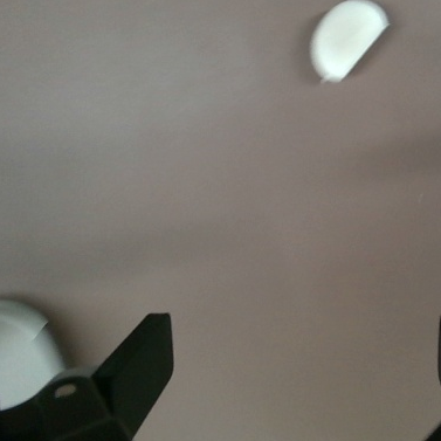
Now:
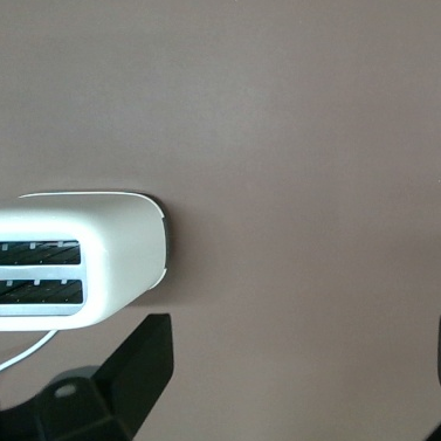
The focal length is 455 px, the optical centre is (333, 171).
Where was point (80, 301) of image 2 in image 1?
out of view
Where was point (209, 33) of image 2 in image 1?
[17, 52]
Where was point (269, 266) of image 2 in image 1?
[210, 359]
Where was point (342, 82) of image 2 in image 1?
[242, 84]
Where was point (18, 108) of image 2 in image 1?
out of view
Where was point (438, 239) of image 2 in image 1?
[435, 278]
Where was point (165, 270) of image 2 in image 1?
hidden
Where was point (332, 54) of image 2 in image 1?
[217, 43]
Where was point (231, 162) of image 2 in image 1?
[113, 236]
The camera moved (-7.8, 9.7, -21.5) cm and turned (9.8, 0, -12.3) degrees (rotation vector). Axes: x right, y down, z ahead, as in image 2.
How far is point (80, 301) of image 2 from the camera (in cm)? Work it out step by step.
In image 1: out of view, so can't triangulate
Depth: about 49.7 cm
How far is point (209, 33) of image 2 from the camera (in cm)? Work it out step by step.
In image 1: (17, 52)
Lens distortion: small
Without the rotation = (17, 52) rotated by (-9.8, 0, 12.3) degrees = (53, 71)
Disparity in x = 53 - 209 = -156 px
Pixels from centre = 53 - 333 = -280 px
Depth = (focal length * move right - pixels from centre * move ahead) / disparity = (455 * (-7.8) - (-280) * (-21.5)) / (-156) = (-3549 - 6020) / (-156) = -9569 / (-156) = 61.3 cm
